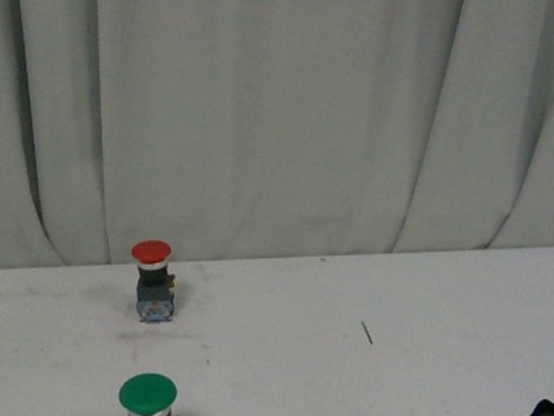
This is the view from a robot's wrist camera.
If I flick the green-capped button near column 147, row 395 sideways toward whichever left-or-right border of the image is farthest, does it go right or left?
right
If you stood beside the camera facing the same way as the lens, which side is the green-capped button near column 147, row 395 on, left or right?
left
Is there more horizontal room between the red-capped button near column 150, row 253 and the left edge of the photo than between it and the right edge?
no
